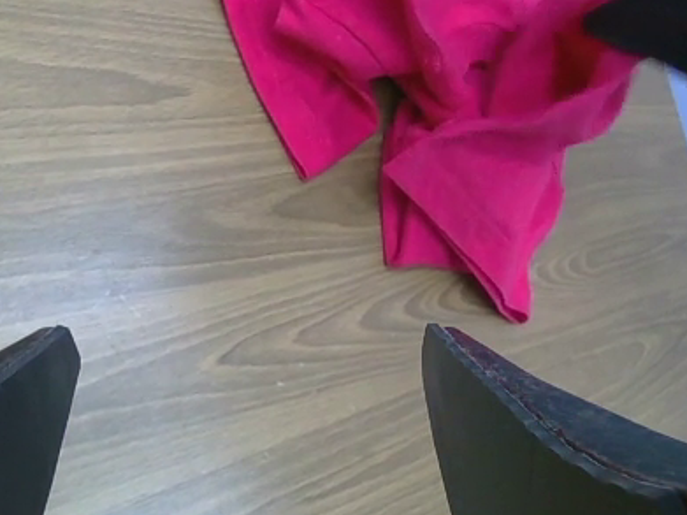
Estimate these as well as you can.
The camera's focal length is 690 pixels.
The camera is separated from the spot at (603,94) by 37 cm.
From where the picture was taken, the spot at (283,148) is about 36 cm away.
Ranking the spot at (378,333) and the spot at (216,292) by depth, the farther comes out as the spot at (378,333).
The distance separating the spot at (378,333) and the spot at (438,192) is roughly 8 cm.
